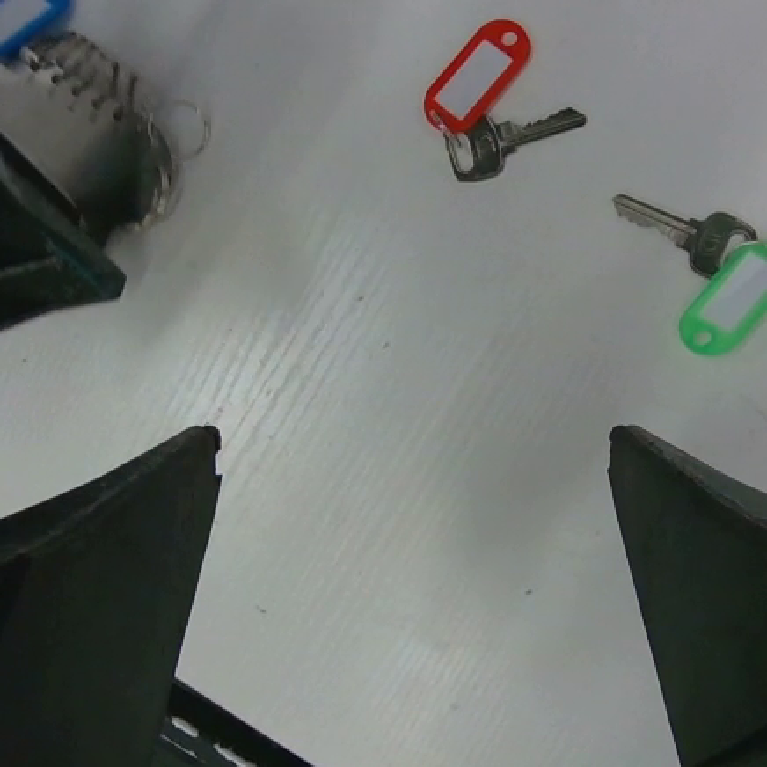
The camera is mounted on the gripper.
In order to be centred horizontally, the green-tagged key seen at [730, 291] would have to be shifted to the left.
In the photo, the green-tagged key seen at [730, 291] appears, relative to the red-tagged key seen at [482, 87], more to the right.
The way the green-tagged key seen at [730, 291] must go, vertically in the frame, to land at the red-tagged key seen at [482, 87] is up.
